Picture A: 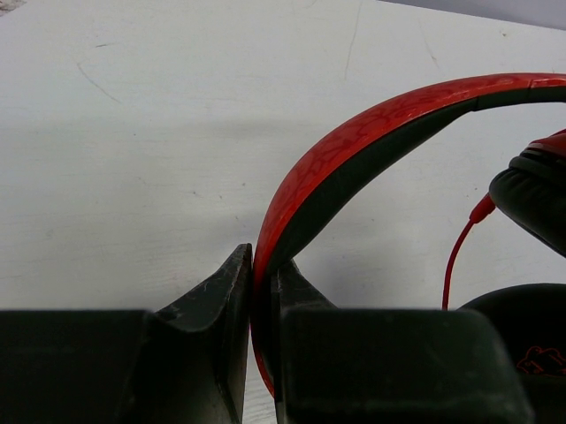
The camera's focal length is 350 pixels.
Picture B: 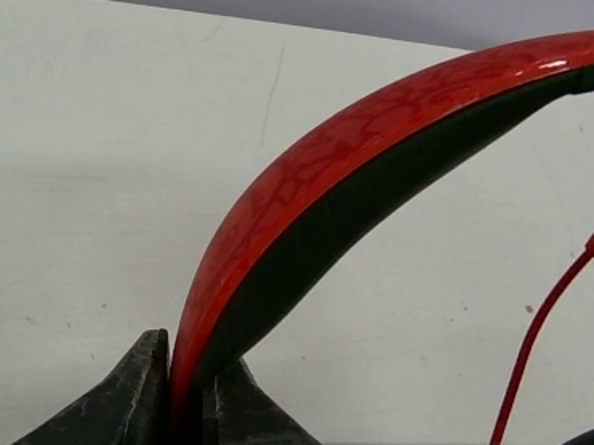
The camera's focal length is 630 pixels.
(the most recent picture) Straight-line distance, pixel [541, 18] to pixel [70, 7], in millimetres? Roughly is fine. They're about 368 mm apart.
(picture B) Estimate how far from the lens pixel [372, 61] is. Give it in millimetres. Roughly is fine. I'd estimate 474 mm.
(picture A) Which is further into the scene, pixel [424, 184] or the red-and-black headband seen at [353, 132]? It's pixel [424, 184].
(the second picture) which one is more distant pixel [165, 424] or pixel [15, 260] Pixel [15, 260] is further.
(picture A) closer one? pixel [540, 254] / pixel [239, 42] Pixel [239, 42] is closest.
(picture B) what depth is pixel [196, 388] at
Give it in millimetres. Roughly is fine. 105 mm or so.
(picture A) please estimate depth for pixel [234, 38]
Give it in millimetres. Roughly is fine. It's 292 mm away.
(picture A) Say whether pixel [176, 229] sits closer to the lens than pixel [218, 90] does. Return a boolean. true
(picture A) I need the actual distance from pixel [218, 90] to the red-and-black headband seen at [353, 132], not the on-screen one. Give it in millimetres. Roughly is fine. Just about 200 mm.
